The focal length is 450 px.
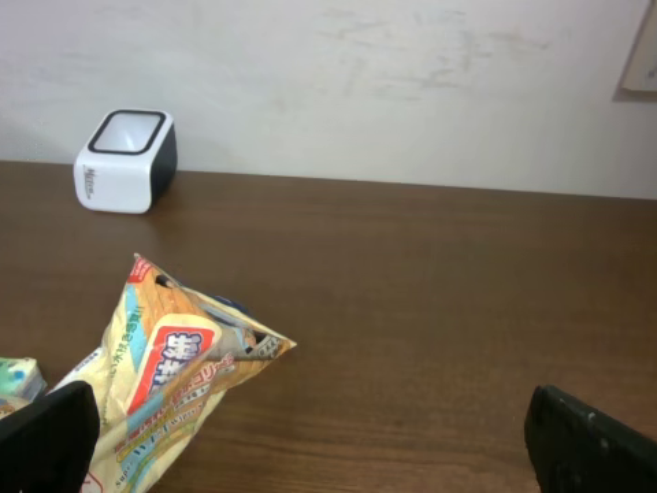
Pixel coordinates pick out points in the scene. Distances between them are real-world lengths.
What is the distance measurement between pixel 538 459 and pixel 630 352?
0.33 meters

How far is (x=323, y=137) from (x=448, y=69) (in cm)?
17.5

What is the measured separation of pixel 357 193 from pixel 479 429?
35.4 cm

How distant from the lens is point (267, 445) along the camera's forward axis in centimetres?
26.5

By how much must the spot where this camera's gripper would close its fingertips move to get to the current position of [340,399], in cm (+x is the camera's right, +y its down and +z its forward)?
(1.2, 6.8, 20.3)

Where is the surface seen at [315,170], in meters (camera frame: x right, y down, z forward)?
(-0.018, -0.105, 0.617)

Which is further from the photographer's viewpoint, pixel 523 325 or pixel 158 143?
pixel 158 143

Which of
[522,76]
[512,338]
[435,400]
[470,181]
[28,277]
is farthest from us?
[470,181]

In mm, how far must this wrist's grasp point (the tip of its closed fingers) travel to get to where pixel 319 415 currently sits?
205

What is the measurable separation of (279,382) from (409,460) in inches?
3.86

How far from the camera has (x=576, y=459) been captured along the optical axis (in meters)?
0.08

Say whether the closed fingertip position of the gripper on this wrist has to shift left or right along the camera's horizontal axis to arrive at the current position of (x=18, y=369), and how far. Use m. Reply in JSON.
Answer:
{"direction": "left", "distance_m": 0.188}

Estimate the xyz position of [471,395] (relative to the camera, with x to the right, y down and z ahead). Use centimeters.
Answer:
(9.8, 10.2, 30.9)

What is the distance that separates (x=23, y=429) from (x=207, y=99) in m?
0.56

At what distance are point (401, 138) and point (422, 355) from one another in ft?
1.11

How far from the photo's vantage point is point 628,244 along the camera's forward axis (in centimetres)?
51.0

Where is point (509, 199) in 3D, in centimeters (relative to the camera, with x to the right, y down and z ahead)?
(23.9, -6.2, 59.5)

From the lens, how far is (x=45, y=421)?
75mm

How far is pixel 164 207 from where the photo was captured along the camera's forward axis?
20.51 inches

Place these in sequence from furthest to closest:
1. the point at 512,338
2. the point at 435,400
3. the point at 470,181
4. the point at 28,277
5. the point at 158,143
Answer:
the point at 470,181
the point at 158,143
the point at 28,277
the point at 512,338
the point at 435,400

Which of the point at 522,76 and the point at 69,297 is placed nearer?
the point at 69,297

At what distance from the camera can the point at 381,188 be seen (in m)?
0.60

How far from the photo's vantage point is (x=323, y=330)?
1.167 feet

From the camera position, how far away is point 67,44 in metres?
0.54

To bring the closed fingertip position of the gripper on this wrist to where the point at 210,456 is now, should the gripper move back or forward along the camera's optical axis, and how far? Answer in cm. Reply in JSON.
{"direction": "forward", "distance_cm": 16.1}

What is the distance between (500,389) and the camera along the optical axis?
0.32 meters

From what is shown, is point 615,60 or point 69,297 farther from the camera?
point 615,60
